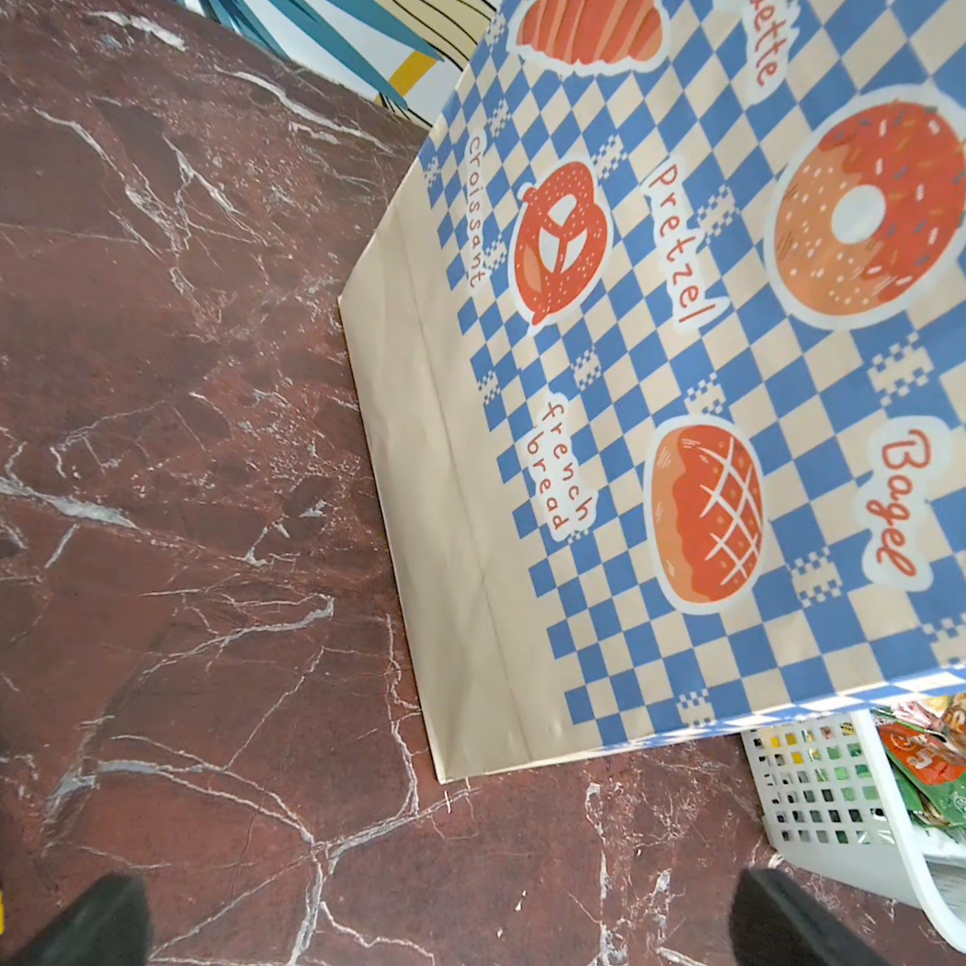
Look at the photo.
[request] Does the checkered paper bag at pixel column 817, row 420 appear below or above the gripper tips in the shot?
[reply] above
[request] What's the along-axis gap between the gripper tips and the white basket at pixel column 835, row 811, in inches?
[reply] 7.4 in
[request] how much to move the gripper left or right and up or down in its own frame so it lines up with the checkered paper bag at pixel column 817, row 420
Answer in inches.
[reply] right 3.8 in and up 1.7 in
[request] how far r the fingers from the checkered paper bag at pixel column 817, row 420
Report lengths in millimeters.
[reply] 142 mm
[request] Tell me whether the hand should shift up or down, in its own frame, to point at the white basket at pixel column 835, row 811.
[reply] down
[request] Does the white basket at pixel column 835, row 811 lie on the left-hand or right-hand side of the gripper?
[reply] right
